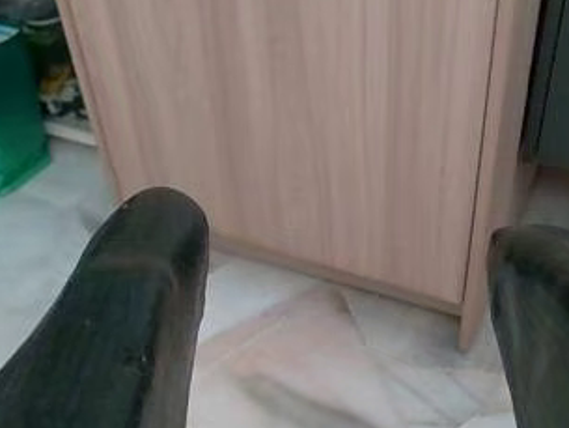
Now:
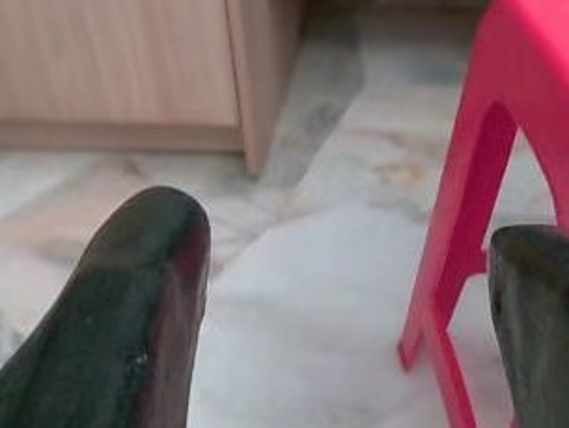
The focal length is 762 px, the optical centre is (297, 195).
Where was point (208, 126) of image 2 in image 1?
[429, 295]
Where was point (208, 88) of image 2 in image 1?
[436, 265]
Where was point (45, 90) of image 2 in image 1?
[277, 226]
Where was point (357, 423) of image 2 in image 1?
out of view
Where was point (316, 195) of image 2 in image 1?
hidden
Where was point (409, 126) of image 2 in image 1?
out of view
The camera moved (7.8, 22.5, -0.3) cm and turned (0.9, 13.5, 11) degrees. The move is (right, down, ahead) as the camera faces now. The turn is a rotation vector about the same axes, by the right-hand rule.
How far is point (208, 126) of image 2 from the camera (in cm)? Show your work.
Match in image 1: (429, 295)
Lens distortion: small
Without the rotation = (429, 295) rotated by (-0.9, -13.5, -11) degrees = (267, 296)
Parallax in y = 296 - 126 = 170 px
Pixels from centre = 296 - 195 = 101 px
Depth = (focal length * move down - pixels from centre * move ahead) / parallax = (762 * 22.5 - 101 * (-0.3)) / 170 = (17145 - (-30.3)) / 170 = 17175.3 / 170 = 101.0 cm
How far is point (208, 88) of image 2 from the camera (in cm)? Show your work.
Match in image 1: (436, 265)
Lens distortion: small
Without the rotation = (436, 265) rotated by (-0.9, -13.5, -11) degrees = (268, 265)
Parallax in y = 265 - 88 = 177 px
Pixels from centre = 265 - 195 = 70 px
Depth = (focal length * move down - pixels from centre * move ahead) / parallax = (762 * 22.5 - 70 * (-0.3)) / 177 = (17145 - (-21)) / 177 = 17166 / 177 = 97.0 cm
